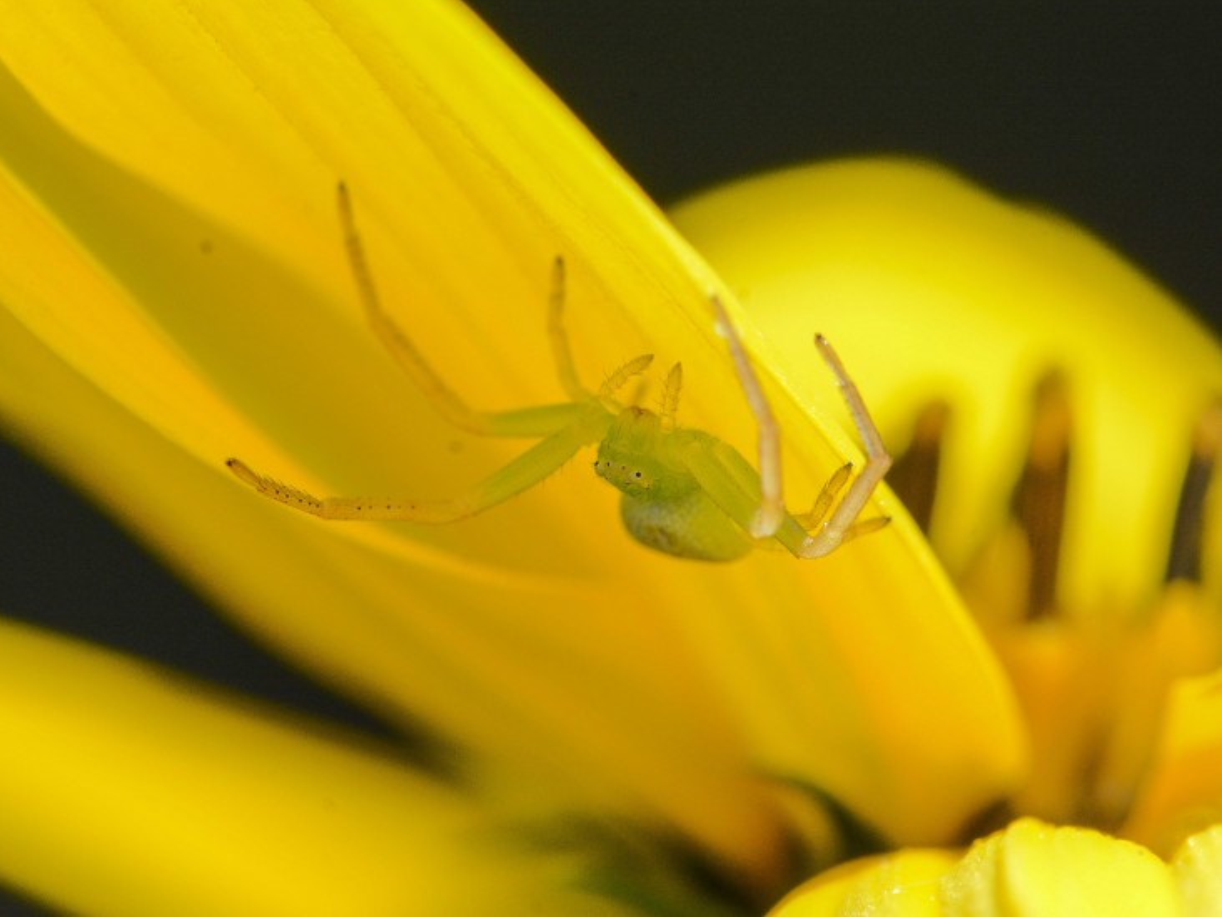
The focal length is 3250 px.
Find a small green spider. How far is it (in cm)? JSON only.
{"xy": [628, 456], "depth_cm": 5.5}
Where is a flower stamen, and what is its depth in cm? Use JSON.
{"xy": [1045, 491], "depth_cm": 5.6}
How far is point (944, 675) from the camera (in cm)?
5.0
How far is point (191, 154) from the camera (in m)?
0.047
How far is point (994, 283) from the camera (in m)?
0.059
